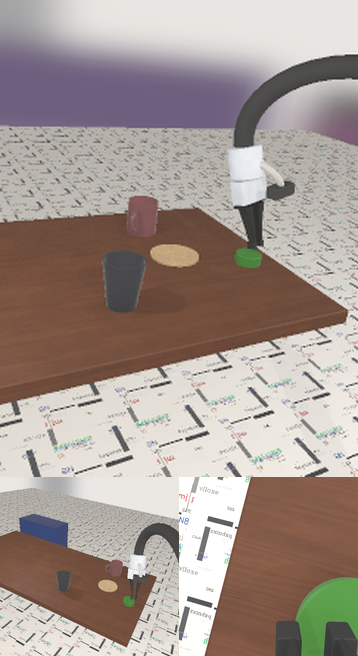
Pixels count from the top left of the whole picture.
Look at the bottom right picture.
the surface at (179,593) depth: 0.856 metres.
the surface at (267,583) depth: 0.158 metres.
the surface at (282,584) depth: 0.157 metres.
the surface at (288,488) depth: 0.156 metres.
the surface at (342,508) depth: 0.152 metres.
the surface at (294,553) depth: 0.155 metres.
